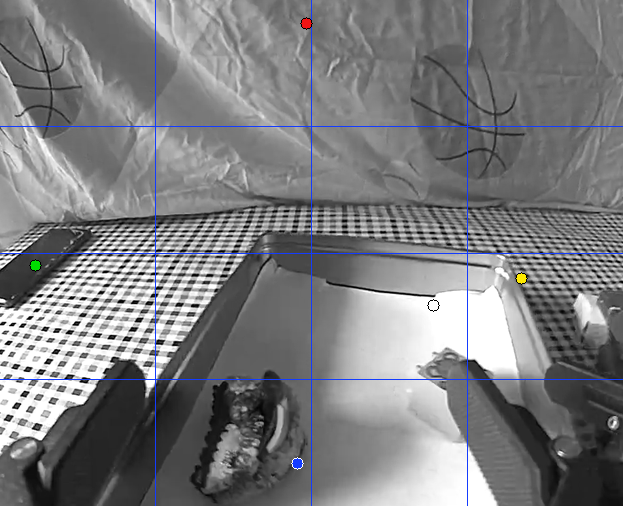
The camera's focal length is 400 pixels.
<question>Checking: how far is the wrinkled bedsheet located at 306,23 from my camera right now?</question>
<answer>35.8 cm</answer>
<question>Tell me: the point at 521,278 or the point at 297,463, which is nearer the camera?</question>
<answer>the point at 297,463</answer>
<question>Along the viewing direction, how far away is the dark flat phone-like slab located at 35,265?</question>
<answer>35.7 cm</answer>
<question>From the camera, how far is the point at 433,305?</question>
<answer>30.5 cm</answer>
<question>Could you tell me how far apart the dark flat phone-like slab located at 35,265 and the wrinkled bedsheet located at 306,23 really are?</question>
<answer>38.3 cm</answer>
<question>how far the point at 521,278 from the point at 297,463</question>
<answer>28.0 cm</answer>
